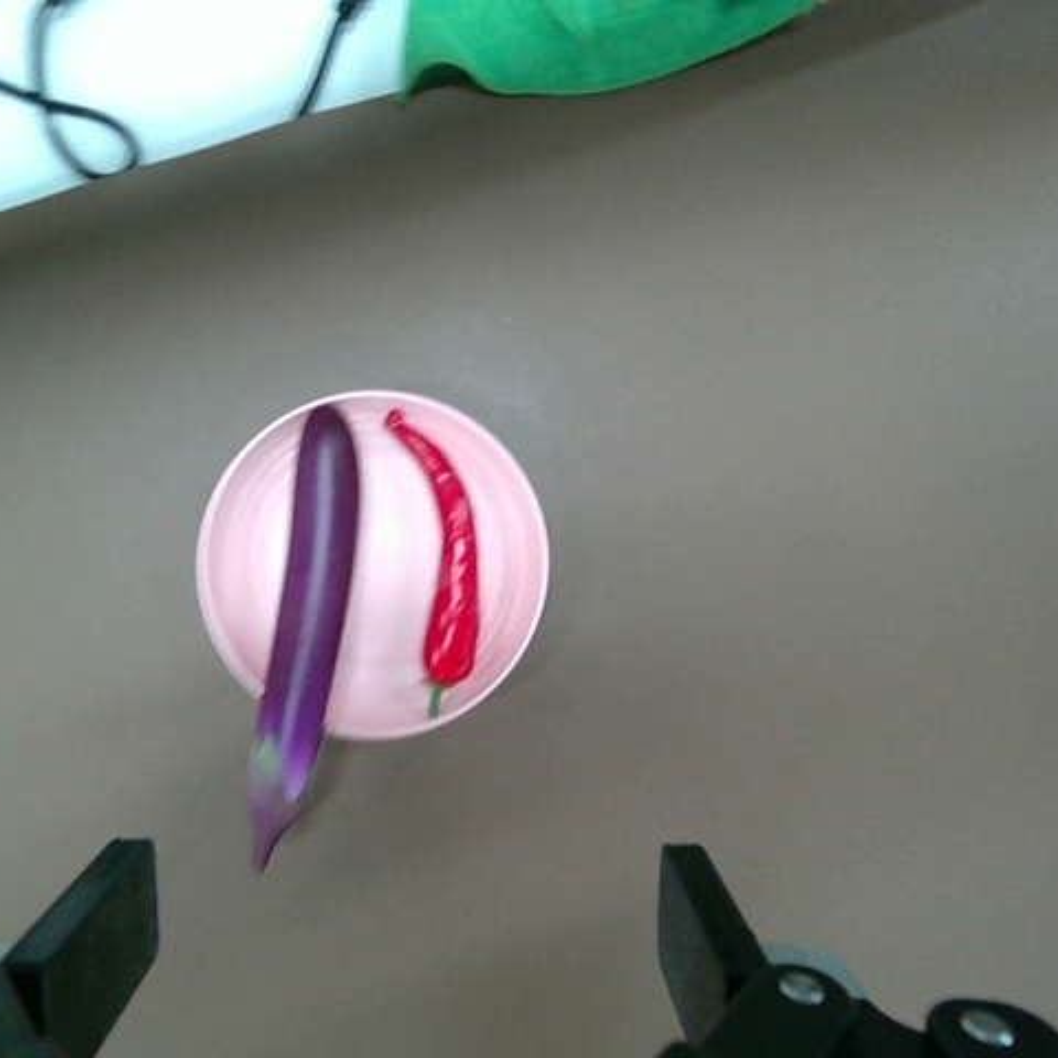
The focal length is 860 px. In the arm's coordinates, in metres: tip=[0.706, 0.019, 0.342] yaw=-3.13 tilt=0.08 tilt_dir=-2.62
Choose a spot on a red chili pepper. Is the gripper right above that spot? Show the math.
Red chili pepper: at (450, 644)
Spot straight below the gripper: (409, 616)
Offset right in the image ≈ 0.024 m
Offset up in the image ≈ -0.016 m
Image right, in the arm's axes = (cos(yaw), sin(yaw)) = (cos(-3.13), sin(-3.13)) = (-1.000, -0.012)
Image up, in the arm's axes = (-sin(yaw), cos(yaw)) = (0.012, -1.000)
Move = offset right × image right + offset up × image up = 0.024 × (-1.000, -0.012) + (-0.016) × (0.012, -1.000) = (-0.024, 0.016) m
Goal = tip + move = (0.706, 0.019) + (-0.024, 0.016) = (0.682, 0.035) m
Distance to move = √((-0.024)² + 0.016²) = 0.029 m
Lined up (within 0.02 m)? 0.029 ≥ 0.02, so no
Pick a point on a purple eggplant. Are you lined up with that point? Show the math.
Purple eggplant: at (289, 737)
Spot straight below the gripper: (409, 616)
Offset right in the image ≈ -0.065 m
Offset up in the image ≈ -0.057 m
Image right, in the arm's axes = (cos(yaw), sin(yaw)) = (cos(-3.13), sin(-3.13)) = (-1.000, -0.012)
Image up, in the arm's axes = (-sin(yaw), cos(yaw)) = (0.012, -1.000)
Move = offset right × image right + offset up × image up = -0.065 × (-1.000, -0.012) + (-0.057) × (0.012, -1.000) = (0.064, 0.058) m
Goal = tip + move = (0.706, 0.019) + (0.064, 0.058) = (0.770, 0.077) m
Distance to move = √(0.064² + 0.058²) = 0.086 m
Lined up (within 0.02 m)? 0.086 ≥ 0.02, so no
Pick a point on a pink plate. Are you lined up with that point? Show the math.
Pink plate: at (382, 688)
Spot straight below the gripper: (409, 616)
Offset right in the image ≈ -0.016 m
Offset up in the image ≈ -0.043 m
Image right, in the arm's axes = (cos(yaw), sin(yaw)) = (cos(-3.13), sin(-3.13)) = (-1.000, -0.012)
Image up, in the arm's axes = (-sin(yaw), cos(yaw)) = (0.012, -1.000)
Move = offset right × image right + offset up × image up = -0.016 × (-1.000, -0.012) + (-0.043) × (0.012, -1.000) = (0.015, 0.043) m
Goal = tip + move = (0.706, 0.019) + (0.015, 0.043) = (0.721, 0.062) m
Distance to move = √(0.015² + 0.043²) = 0.046 m
Lined up (within 0.02 m)? 0.046 ≥ 0.02, so no
